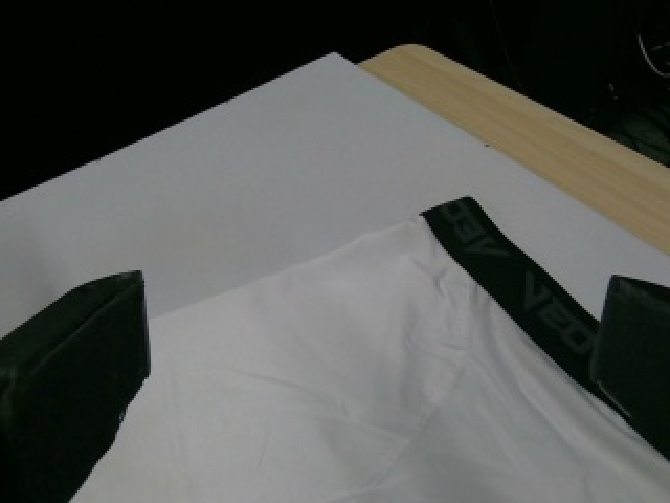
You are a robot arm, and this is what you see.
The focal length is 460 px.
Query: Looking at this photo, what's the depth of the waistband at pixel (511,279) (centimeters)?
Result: Approximately 25.9 cm
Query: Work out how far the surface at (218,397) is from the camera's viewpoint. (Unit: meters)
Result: Approximately 0.236 m
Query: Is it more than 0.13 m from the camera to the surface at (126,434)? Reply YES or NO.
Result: YES
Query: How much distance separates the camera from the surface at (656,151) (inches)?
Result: Approximately 50.8 in
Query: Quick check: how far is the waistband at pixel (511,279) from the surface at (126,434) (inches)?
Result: Approximately 8.7 in
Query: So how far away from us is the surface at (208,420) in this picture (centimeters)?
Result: Approximately 22.9 cm
